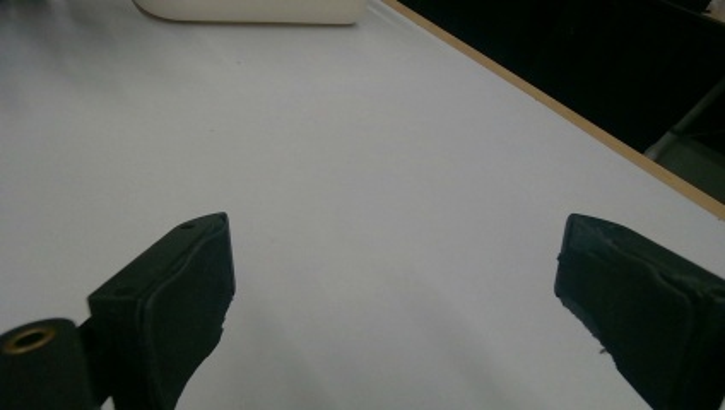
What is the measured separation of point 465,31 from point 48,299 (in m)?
1.57

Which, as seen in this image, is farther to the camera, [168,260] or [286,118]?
[286,118]

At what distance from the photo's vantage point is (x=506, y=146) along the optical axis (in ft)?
1.06

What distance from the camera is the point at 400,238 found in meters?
0.21

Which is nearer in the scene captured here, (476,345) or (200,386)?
(200,386)

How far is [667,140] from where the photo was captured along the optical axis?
1.35 metres

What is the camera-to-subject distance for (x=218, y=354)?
5.61 inches

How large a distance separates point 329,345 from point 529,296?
117 mm

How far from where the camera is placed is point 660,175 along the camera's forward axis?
0.41 m

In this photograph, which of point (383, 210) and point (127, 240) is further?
point (383, 210)

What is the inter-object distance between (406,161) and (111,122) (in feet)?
0.61

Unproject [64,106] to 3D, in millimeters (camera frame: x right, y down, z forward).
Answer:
(-175, -58, 217)

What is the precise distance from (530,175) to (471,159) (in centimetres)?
5.2

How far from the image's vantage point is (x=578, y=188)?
30.1 cm

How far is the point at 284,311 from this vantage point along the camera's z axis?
0.16 meters

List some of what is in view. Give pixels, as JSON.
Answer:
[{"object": "bin", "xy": [257, 7]}]

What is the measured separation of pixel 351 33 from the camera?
41.8 centimetres

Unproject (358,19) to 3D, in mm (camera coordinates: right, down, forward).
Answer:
(-4, -213, 425)
